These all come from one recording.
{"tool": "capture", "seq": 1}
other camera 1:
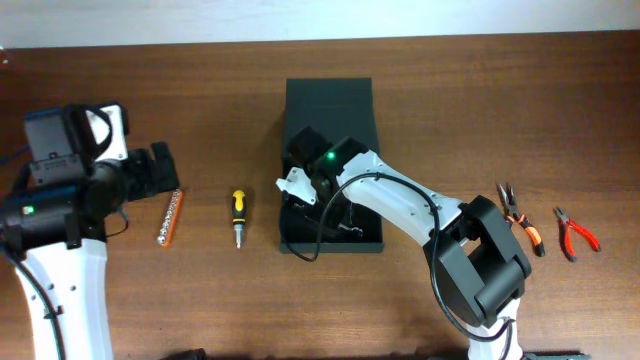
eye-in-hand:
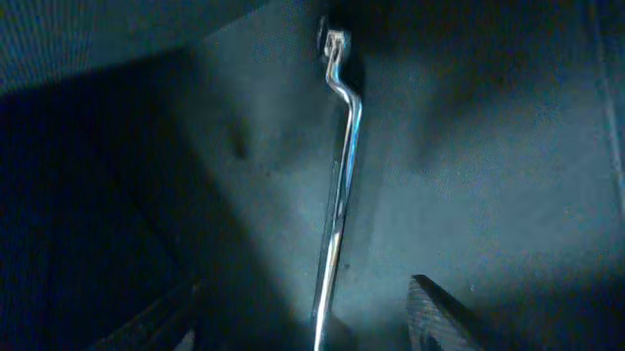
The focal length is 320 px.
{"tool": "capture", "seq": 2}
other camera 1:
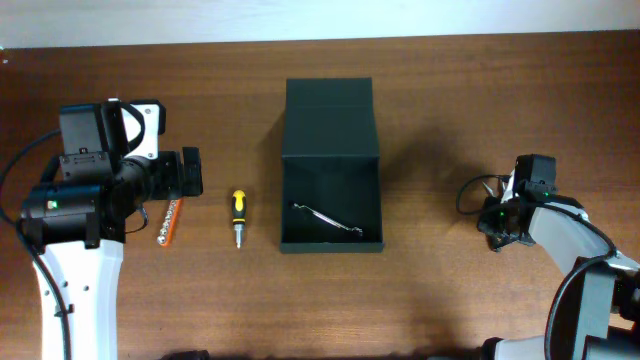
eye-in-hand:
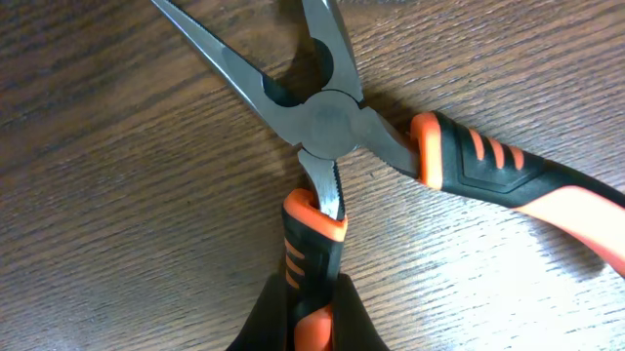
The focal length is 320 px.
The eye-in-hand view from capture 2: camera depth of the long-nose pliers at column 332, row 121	0.08 m
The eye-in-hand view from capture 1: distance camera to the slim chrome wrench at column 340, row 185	0.13 m
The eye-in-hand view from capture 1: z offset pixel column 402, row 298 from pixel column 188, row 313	0.07 m
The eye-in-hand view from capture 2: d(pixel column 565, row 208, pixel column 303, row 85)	0.07 m
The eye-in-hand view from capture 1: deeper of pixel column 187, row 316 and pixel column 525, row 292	pixel column 525, row 292
